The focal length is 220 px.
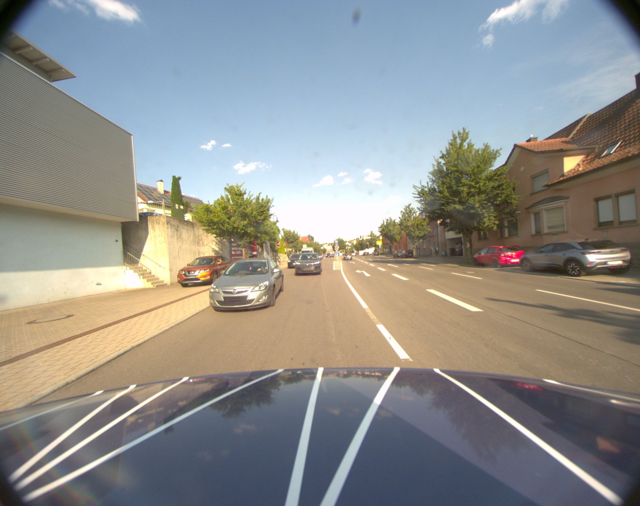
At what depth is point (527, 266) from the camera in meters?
12.3

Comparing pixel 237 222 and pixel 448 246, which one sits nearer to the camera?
pixel 237 222

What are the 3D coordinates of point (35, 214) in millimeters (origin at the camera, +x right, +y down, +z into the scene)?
(-11932, -1714, 9395)

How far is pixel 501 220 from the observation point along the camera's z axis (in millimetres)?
19005

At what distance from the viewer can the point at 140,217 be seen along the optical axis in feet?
46.6

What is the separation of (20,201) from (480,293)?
55.1 ft

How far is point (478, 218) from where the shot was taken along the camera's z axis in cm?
1742

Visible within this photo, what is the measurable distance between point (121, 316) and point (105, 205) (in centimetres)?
797

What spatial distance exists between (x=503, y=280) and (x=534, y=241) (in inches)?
335

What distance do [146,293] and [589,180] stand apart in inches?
945

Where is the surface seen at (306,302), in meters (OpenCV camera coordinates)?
(-0.52, 1.61, 7.74)

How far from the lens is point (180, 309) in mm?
7266

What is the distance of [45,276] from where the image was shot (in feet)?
31.5

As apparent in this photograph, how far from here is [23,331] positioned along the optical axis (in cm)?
569

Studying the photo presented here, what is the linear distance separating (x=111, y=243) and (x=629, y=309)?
20561 millimetres

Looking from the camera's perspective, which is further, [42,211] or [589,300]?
[42,211]

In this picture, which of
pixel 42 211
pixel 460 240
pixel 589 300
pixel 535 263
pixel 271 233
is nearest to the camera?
pixel 589 300

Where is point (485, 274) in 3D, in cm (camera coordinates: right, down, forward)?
(961, 108, 1312)

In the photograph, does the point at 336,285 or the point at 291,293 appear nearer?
the point at 291,293

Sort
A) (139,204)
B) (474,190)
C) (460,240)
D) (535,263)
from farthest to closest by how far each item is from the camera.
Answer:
(460,240)
(474,190)
(139,204)
(535,263)

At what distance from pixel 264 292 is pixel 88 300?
34.3 ft

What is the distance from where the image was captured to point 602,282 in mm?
8757

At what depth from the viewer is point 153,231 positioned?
46.4 ft
